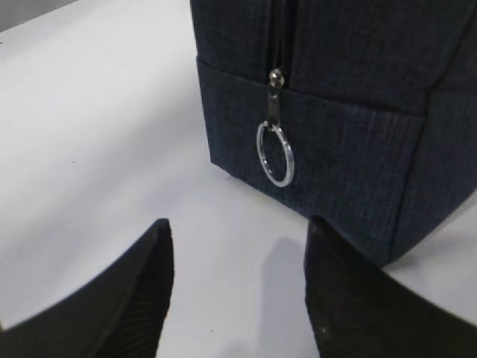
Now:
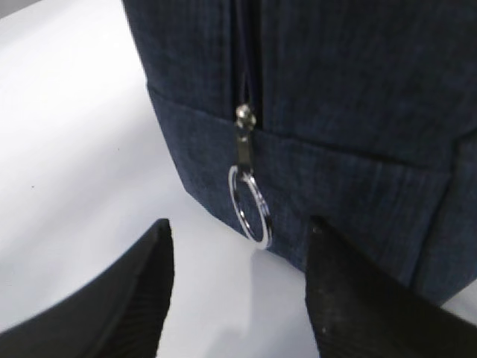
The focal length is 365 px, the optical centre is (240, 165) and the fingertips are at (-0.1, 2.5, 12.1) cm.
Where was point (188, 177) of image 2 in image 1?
[220, 142]
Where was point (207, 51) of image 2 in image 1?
[251, 28]
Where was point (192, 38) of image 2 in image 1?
[241, 17]
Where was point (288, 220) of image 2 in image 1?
[301, 170]
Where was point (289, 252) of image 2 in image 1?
[301, 200]
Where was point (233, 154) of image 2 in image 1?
[263, 112]
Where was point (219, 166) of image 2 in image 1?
[249, 126]
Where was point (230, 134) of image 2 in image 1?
[263, 94]
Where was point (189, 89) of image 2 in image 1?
[233, 58]
